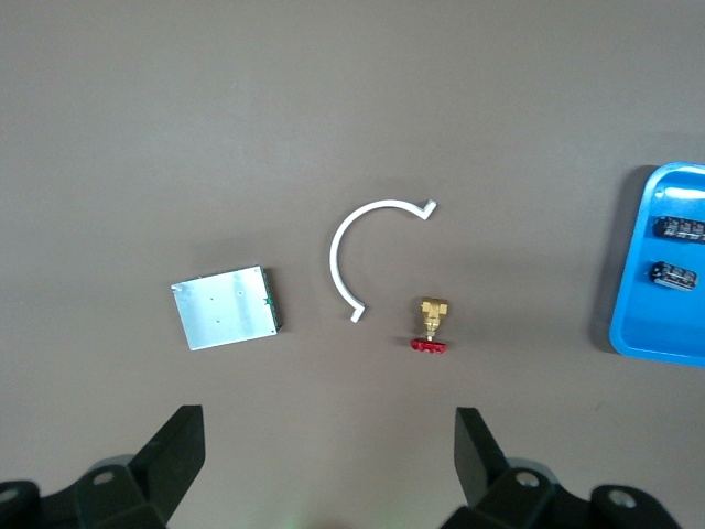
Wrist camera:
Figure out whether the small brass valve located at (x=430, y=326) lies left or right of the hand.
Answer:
right
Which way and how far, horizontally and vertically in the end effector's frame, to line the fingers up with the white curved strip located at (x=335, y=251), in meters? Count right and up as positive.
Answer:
(-0.019, 0.049)
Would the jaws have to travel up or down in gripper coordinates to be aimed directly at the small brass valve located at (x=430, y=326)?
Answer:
down
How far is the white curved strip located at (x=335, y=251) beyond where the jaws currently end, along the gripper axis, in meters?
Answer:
0.430
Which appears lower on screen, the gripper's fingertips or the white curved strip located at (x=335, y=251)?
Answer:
The gripper's fingertips
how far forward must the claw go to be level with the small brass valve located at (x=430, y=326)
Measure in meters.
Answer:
0.426
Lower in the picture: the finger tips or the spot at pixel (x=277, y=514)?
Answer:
The spot at pixel (x=277, y=514)
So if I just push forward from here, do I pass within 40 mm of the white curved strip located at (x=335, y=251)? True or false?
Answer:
False
